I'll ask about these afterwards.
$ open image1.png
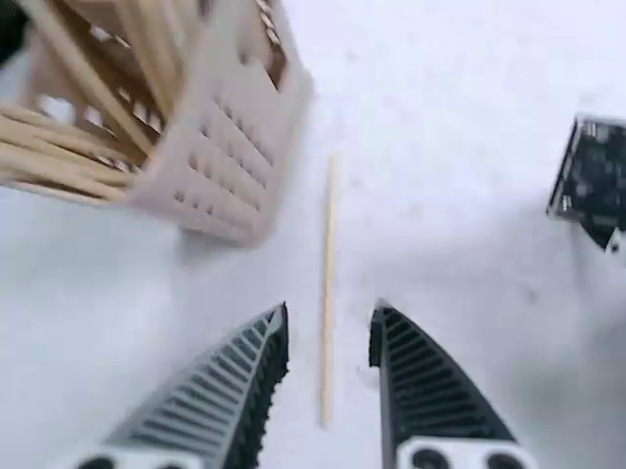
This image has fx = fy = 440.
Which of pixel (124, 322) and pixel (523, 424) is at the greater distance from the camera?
Between pixel (124, 322) and pixel (523, 424), the more distant from the lens is pixel (124, 322).
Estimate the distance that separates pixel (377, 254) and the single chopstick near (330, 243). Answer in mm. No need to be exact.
Measured in 3D, the distance from pixel (377, 254) to the single chopstick near (330, 243) is 31 mm.
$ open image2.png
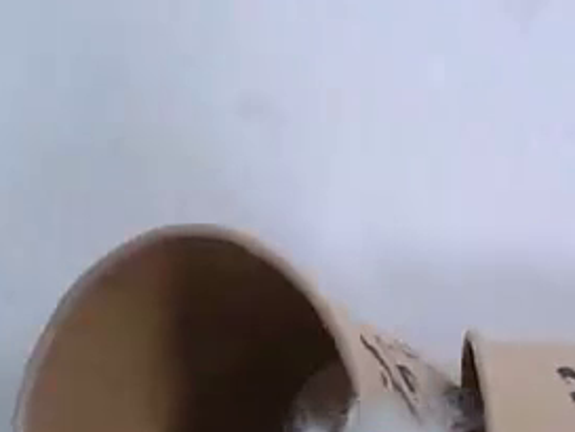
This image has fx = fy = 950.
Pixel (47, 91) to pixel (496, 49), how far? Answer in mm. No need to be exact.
The distance of pixel (47, 91) from pixel (496, 49) is about 134 mm.
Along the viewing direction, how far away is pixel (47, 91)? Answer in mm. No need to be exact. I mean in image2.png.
Measured from the camera, pixel (47, 91) is 300 mm away.
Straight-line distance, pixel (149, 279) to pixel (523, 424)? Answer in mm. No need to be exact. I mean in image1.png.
Pixel (149, 279) and pixel (523, 424) sit about 252 mm from each other.
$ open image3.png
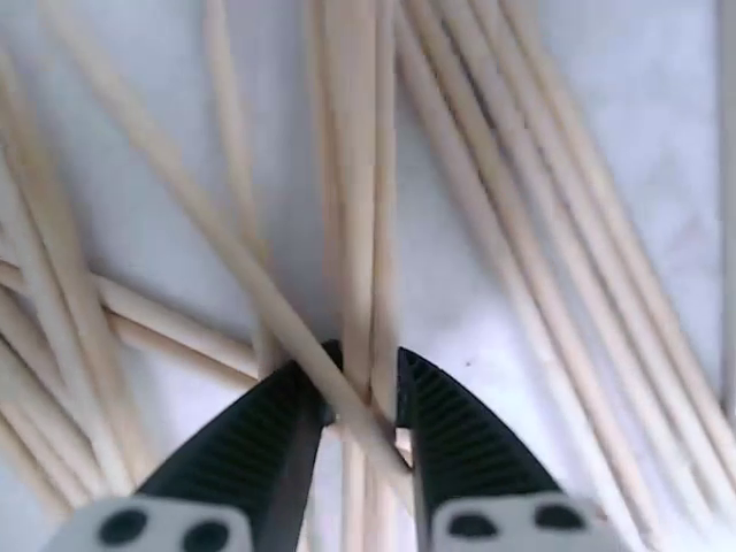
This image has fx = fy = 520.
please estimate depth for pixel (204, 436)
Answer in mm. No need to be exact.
The depth of pixel (204, 436) is 95 mm.
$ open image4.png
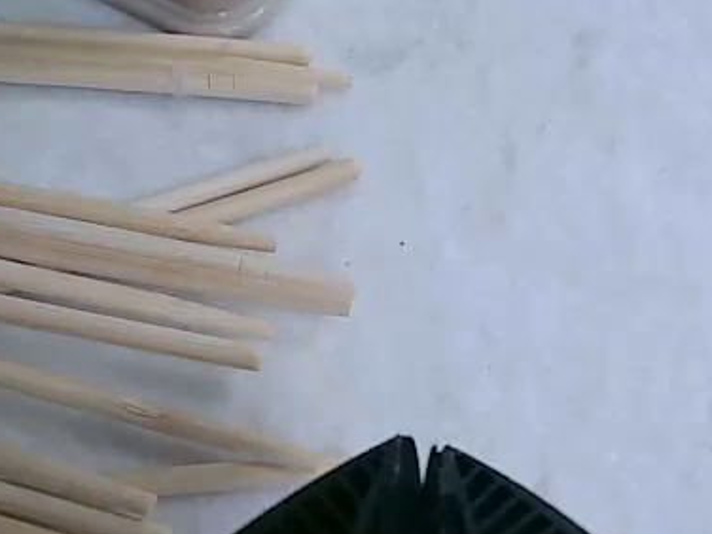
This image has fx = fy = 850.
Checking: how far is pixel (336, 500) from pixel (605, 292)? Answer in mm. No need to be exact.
The segment joining pixel (336, 500) and pixel (605, 292) has a length of 118 mm.
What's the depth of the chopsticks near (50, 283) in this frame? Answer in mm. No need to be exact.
The distance from the camera to the chopsticks near (50, 283) is 184 mm.
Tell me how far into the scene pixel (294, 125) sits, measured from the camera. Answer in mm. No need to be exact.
From the viewpoint of this photo, pixel (294, 125) is 219 mm away.
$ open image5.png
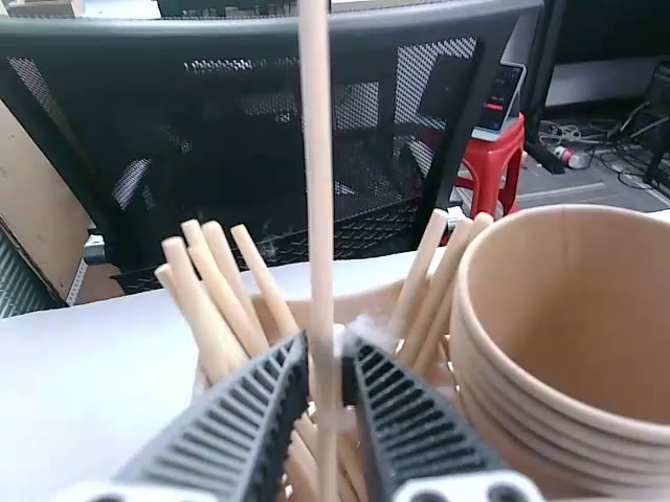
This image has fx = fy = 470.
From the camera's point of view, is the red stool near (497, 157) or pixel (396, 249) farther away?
For pixel (396, 249) versus the red stool near (497, 157), the deeper object is the red stool near (497, 157).
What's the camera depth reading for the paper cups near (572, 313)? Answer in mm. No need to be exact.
The paper cups near (572, 313) appear at a camera distance of 154 mm.
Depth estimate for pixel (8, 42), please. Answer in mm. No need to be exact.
In camera coordinates, pixel (8, 42) has a depth of 322 mm.
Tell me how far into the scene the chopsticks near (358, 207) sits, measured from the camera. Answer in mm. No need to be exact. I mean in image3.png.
The distance from the camera to the chopsticks near (358, 207) is 110 mm.
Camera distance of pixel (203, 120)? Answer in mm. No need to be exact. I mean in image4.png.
The estimated depth of pixel (203, 120) from the camera is 215 mm.
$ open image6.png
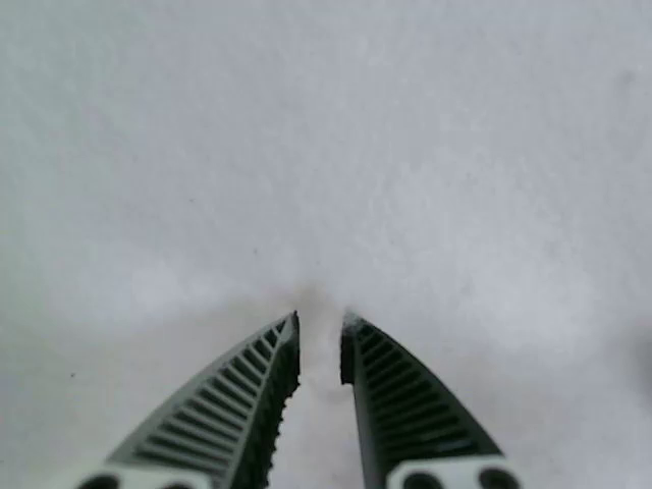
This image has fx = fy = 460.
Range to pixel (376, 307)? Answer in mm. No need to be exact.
The camera depth at pixel (376, 307) is 139 mm.
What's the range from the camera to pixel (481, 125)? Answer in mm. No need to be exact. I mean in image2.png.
Pixel (481, 125) sits 266 mm from the camera.
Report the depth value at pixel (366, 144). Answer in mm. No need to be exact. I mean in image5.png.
The z-distance from the camera to pixel (366, 144) is 476 mm.
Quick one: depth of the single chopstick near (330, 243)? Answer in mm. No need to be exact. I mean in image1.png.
The single chopstick near (330, 243) has a depth from the camera of 284 mm.
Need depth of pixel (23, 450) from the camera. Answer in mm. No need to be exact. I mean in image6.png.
Pixel (23, 450) is at a depth of 145 mm.
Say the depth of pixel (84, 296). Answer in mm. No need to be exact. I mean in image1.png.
Measured from the camera, pixel (84, 296) is 313 mm away.
